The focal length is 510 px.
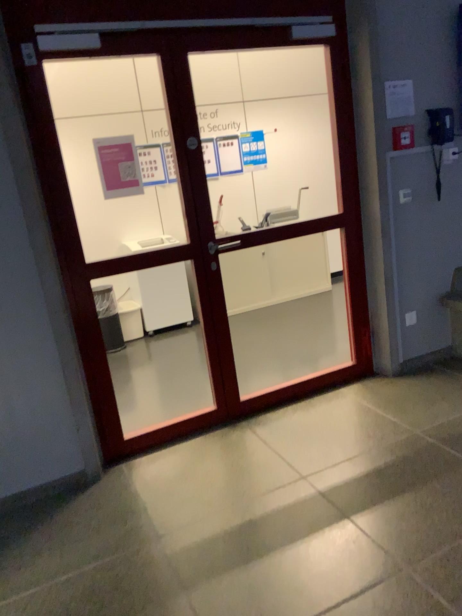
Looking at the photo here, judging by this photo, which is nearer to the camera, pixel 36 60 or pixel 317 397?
pixel 36 60

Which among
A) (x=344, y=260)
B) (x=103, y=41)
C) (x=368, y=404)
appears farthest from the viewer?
(x=344, y=260)

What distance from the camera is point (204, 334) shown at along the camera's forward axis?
2.88m

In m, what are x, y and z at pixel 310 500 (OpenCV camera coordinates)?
(0.35, 0.88, 2.24)

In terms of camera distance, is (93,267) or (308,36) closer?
(93,267)

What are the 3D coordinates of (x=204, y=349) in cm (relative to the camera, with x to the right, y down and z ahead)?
(-14, 27, 290)

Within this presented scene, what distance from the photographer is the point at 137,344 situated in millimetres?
4902

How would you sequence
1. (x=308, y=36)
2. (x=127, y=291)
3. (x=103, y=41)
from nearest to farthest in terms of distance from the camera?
(x=103, y=41) < (x=308, y=36) < (x=127, y=291)

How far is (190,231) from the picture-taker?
280 cm

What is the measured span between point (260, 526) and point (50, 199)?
1.76 metres

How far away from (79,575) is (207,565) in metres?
0.51

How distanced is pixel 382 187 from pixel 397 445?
1.51 meters

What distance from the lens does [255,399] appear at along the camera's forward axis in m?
3.08

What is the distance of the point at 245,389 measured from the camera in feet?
11.1

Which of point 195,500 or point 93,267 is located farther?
point 93,267

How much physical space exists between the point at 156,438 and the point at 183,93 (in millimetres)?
1871

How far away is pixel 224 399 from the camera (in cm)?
299

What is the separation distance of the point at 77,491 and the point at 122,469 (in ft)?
0.84

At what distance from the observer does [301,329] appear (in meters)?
4.64

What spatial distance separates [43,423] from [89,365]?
1.16 ft

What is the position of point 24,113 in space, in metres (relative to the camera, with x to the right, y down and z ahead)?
(-0.92, -0.84, 2.28)

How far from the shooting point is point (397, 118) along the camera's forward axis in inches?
120

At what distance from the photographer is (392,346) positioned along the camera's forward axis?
3.36 m
